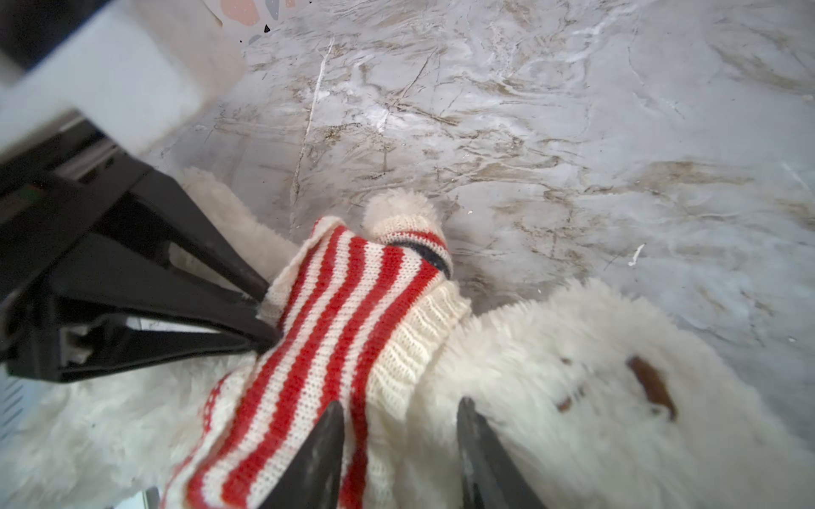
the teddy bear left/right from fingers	Left: 4 in
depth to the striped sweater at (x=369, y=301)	5 in
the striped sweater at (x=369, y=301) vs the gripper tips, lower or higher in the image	Higher
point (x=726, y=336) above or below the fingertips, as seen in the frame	Above
